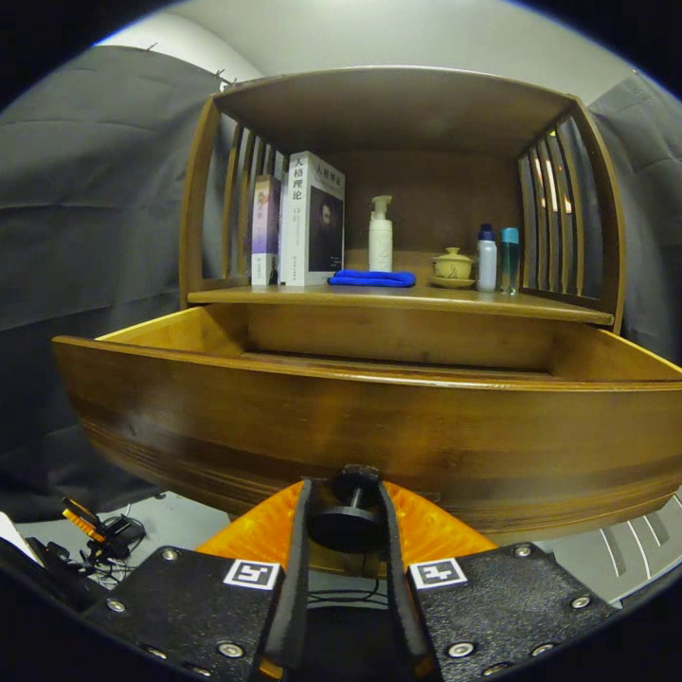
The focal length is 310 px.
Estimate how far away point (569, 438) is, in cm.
12.1
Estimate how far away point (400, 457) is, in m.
0.143
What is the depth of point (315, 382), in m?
0.138
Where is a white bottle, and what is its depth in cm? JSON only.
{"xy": [378, 225], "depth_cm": 52.0}
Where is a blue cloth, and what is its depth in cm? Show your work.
Pixel: (353, 278)
Edge pixels: (332, 277), (415, 279)
Apparent size = sqrt((415 - 332)^2 + (279 - 277)^2) = 83 px
Real size ≈ 14.2 cm
Depth = focal length * real size / apparent size = 310 * 14.2 / 83 = 53.0 cm
